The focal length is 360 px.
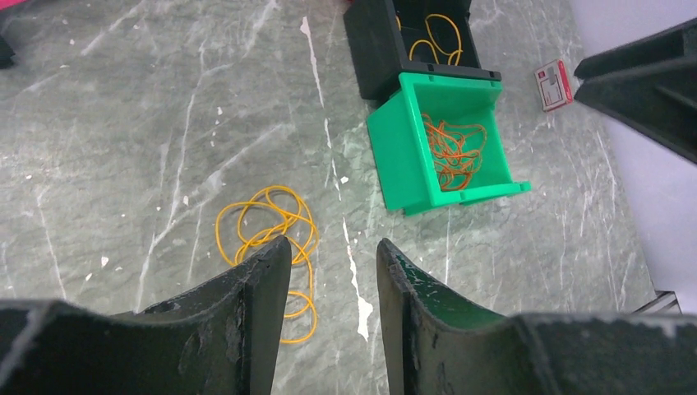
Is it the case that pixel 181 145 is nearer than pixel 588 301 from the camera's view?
Yes

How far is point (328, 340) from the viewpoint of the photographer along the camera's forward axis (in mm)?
307

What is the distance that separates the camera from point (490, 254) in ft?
1.41

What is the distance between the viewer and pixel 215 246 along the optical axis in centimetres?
27.7

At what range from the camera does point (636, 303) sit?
58.2 centimetres

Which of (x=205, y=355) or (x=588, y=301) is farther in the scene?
(x=588, y=301)

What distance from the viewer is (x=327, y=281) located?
31.8 cm

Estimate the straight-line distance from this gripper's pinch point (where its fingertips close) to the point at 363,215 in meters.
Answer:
0.20

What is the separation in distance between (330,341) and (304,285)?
5.4cm

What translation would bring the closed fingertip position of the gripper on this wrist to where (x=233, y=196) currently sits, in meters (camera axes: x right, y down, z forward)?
(-0.088, -0.020, 0.143)

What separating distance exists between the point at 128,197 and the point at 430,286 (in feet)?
0.80

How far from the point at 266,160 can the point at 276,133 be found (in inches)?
1.13

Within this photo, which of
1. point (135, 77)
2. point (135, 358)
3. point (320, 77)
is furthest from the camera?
point (320, 77)

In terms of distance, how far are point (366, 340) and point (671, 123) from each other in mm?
270

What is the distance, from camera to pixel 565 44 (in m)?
0.65

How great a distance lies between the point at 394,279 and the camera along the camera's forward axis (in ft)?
0.32

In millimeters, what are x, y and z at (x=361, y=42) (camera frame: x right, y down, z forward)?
(14, -162, 364)

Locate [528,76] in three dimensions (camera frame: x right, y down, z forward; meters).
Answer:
(0.288, -0.195, 0.560)

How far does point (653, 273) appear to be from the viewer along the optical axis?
670mm

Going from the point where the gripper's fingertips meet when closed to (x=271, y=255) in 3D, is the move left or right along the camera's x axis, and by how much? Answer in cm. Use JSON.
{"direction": "left", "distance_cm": 1.9}

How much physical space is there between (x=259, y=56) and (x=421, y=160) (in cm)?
17.9

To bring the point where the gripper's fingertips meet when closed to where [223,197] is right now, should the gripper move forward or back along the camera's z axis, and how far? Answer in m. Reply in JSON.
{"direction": "forward", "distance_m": 0.139}

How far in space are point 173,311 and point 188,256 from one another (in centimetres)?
21.4

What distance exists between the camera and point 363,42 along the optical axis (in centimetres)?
36.0

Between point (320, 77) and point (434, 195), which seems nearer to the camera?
point (434, 195)

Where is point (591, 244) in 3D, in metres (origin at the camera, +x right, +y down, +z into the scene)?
(0.381, 0.070, 0.548)

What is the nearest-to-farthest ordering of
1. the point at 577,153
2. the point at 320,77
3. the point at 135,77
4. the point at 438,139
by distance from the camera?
1. the point at 135,77
2. the point at 320,77
3. the point at 438,139
4. the point at 577,153
